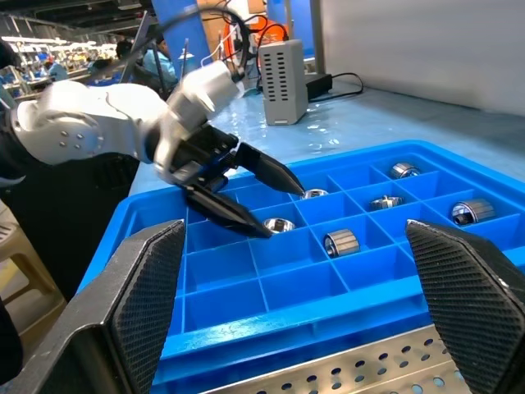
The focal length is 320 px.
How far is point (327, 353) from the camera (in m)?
0.188
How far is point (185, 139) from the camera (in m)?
0.269
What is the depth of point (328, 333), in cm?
18.4
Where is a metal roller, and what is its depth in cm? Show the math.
Pixel: (340, 242)
Edge pixels: (325, 247), (356, 239)
Apparent span = √((356 − 325)² + (247 − 239)²) = 32 px
Actual span ≈ 2.7 cm
Depth = focal length × actual span / apparent span = 320 × 2.7 / 32 = 27.0 cm
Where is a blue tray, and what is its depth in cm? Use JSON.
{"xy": [280, 290], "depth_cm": 24.2}
